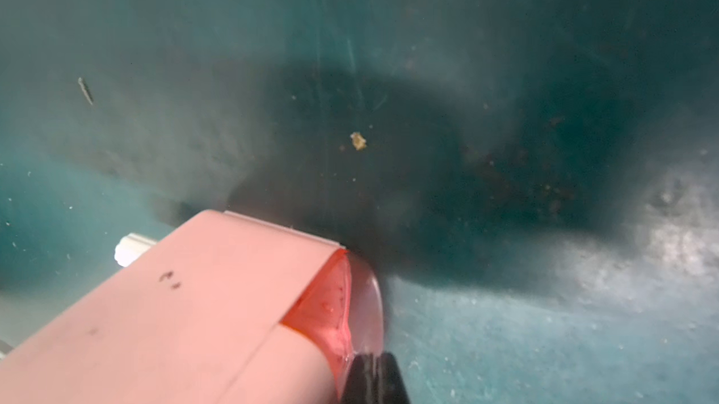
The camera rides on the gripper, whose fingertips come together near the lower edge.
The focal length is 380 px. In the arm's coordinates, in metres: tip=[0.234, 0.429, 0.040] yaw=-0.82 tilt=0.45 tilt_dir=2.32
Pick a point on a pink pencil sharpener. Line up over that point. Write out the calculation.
Pink pencil sharpener: pixel (141, 359)
Going straight down, the gripper lands at: (398, 307)
Error right in the picture ≈ -0.037 m
Error up in the picture ≈ 0.019 m, ignoring height (the point only appears below the landing spot because of the viewpoint)
Picture right, in the arm's axes = (cos(yaw), sin(yaw)) = (cos(-0.82), sin(-0.82)) = (0.682, -0.731)
Picture up, in the arm's axes = (-sin(yaw), cos(yaw)) = (0.731, 0.682)
Move = error right * picture right + error up * picture up = -0.037 * (0.682, -0.731) + 0.019 * (0.731, 0.682) = (-0.011, 0.040) m
New position = tip + move = (0.234, 0.429) + (-0.011, 0.040) = (0.223, 0.469) m
Distance to move = sqrt((-0.011)^2 + 0.040^2) = 0.041 m
Lined up before moving (within 0.02 m)? 0.041 >= 0.02, so no
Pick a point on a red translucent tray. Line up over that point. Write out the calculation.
Red translucent tray: pixel (334, 308)
Going straight down, the gripper lands at: (398, 307)
Error right in the picture ≈ -0.012 m
Error up in the picture ≈ 0.009 m
Picture right, in the arm's axes = (cos(yaw), sin(yaw)) = (cos(-0.82), sin(-0.82)) = (0.682, -0.731)
Picture up, in the arm's axes = (-sin(yaw), cos(yaw)) = (0.731, 0.682)
Move = error right * picture right + error up * picture up = -0.012 * (0.682, -0.731) + 0.009 * (0.731, 0.682) = (-0.002, 0.015) m
New position = tip + move = (0.234, 0.429) + (-0.002, 0.015) = (0.232, 0.444) m
Distance to move = sqrt((-0.002)^2 + 0.015^2) = 0.015 m
Lined up before moving (within 0.02 m)? 0.015 < 0.02, so yes
